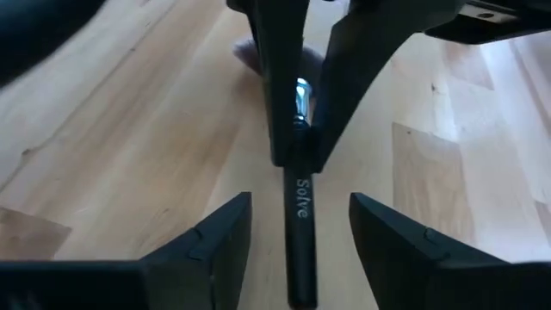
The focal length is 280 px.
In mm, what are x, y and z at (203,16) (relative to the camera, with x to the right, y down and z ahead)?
(-52, -99, 194)

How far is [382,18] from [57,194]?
13.9 centimetres

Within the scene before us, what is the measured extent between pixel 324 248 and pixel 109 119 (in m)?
0.118

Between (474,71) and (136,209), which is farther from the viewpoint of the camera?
(474,71)

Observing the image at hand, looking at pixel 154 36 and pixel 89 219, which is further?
pixel 154 36

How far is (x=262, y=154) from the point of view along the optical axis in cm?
14.2

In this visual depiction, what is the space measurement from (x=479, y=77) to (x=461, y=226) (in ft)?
0.494

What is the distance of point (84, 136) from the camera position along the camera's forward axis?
127 mm

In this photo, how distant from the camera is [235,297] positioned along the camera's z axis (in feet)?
0.269

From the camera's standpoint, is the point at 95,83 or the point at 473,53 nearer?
the point at 95,83

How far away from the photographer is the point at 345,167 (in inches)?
5.86

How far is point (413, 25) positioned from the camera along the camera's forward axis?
94 millimetres

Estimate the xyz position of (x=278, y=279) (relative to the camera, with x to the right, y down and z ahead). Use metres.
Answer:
(0.000, 0.049, 0.111)

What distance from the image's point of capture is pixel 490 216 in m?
0.151

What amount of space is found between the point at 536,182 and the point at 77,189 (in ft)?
0.829

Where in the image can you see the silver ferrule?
(300, 89)

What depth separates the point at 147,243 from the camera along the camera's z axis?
0.108m

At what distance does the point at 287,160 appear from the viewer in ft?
0.373
